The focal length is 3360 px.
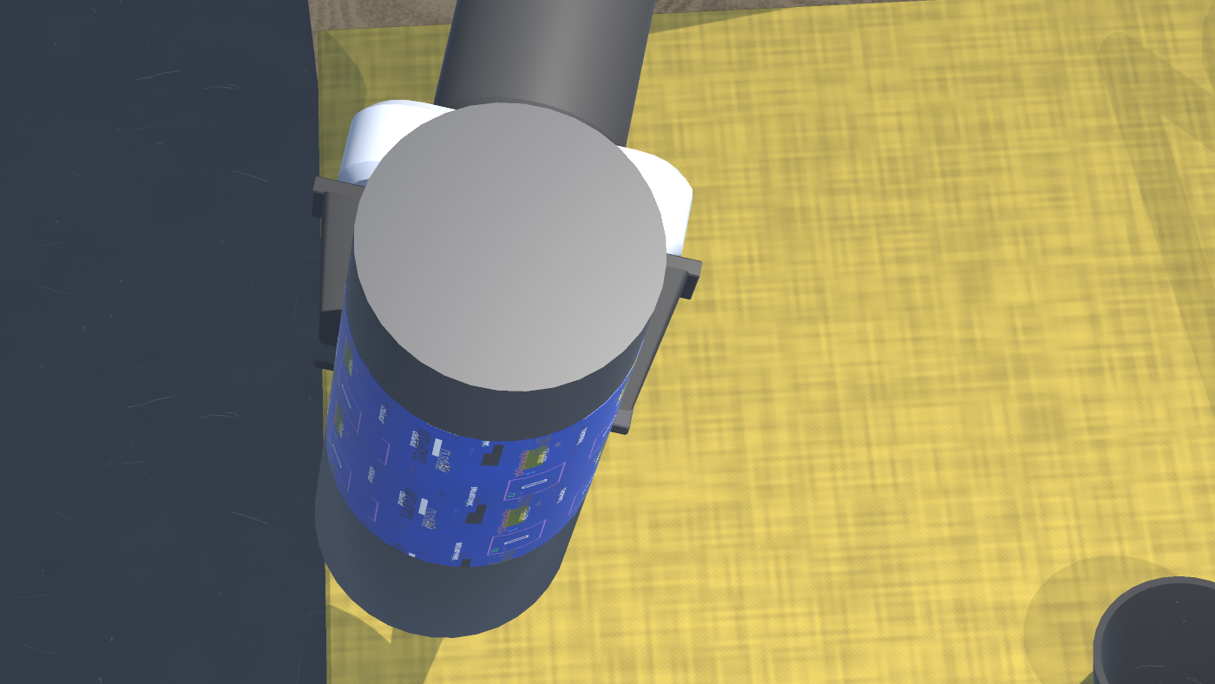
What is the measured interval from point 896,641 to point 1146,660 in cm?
10.4

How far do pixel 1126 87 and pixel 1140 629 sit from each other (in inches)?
12.57

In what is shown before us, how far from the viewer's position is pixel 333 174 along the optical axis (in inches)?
58.40

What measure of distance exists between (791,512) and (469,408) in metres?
0.46

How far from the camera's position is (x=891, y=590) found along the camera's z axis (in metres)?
1.36

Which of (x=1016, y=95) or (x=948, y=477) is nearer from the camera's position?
(x=948, y=477)

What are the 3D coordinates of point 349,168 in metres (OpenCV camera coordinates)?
(-0.084, -0.057, 1.098)

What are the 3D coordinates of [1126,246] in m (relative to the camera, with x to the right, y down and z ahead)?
(0.225, -0.041, 1.458)

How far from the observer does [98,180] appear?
2.41 metres

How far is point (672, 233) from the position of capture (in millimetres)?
1100

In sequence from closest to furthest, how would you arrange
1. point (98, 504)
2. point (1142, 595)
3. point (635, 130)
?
point (1142, 595) < point (635, 130) < point (98, 504)

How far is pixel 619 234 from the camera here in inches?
37.19

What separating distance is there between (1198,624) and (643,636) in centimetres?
22.1

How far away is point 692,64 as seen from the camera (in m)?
1.52

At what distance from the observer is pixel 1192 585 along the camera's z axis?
126.8cm

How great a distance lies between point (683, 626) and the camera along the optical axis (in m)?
1.35

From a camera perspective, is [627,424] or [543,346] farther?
[627,424]
